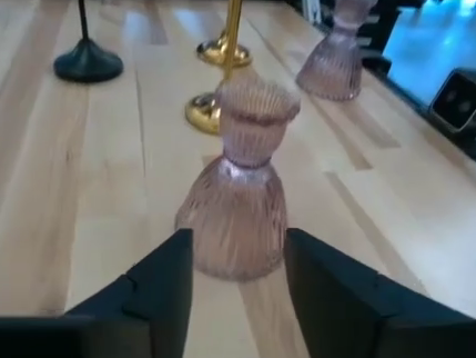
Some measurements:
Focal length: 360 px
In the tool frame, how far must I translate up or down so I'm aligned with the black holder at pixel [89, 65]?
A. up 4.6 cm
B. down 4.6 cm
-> A.
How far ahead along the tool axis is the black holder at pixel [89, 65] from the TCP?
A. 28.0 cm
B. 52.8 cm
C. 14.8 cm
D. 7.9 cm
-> A.
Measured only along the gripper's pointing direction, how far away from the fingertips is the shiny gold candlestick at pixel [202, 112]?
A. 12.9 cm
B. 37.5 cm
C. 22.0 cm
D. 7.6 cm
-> C.
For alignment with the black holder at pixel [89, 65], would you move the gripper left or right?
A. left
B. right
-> A.
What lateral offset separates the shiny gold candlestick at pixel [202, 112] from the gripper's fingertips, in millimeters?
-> left 16 mm
